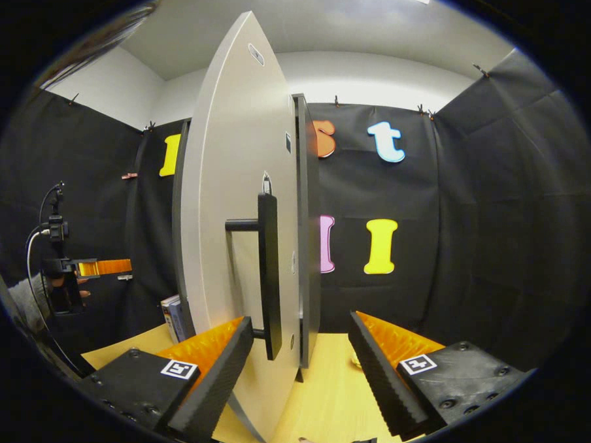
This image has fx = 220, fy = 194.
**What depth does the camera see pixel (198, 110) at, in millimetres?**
Roughly 121mm

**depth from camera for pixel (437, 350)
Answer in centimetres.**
Roughly 6.6cm

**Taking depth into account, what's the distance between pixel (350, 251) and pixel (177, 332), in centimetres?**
Roughly 89.3cm

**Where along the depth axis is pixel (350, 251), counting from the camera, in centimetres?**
Roughly 100.4cm

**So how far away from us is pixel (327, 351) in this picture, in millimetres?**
Roughly 613mm

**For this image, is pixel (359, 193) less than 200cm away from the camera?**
Yes

